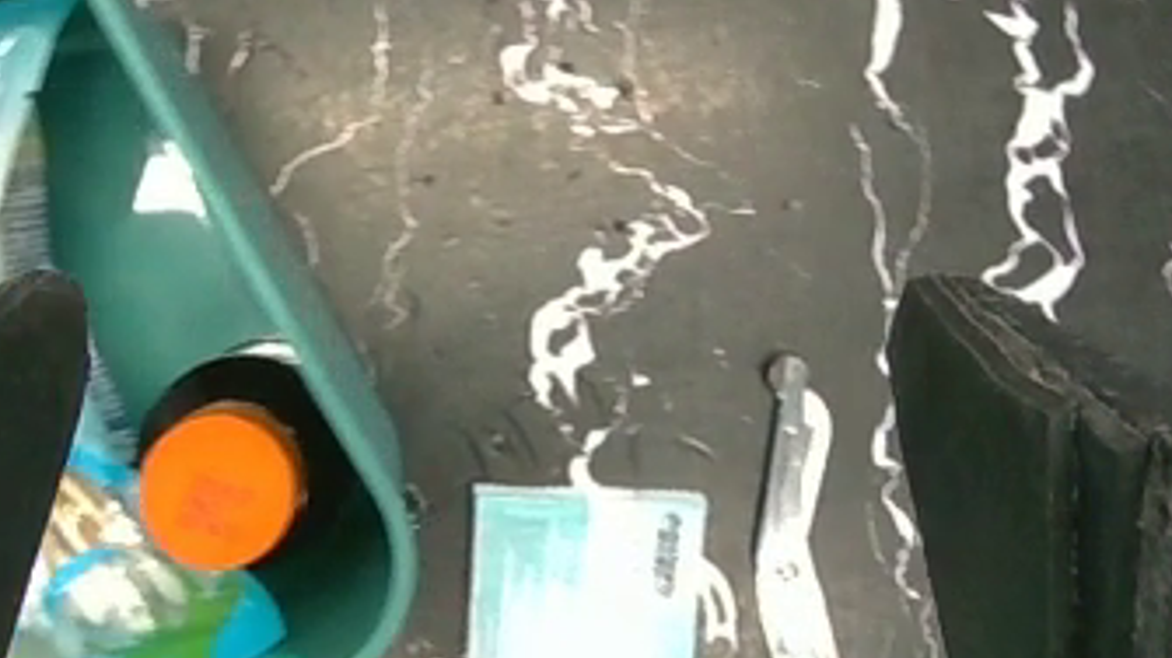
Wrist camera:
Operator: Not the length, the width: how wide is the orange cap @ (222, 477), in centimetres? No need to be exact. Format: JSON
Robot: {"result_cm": 3}
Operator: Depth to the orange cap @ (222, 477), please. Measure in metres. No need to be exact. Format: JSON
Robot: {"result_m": 0.25}
